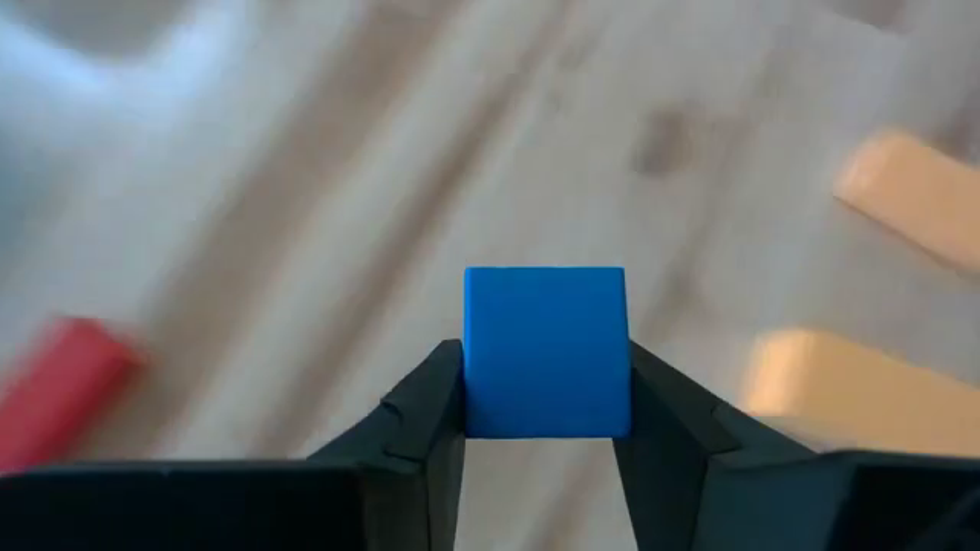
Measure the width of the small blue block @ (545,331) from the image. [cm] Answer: 2.8 cm
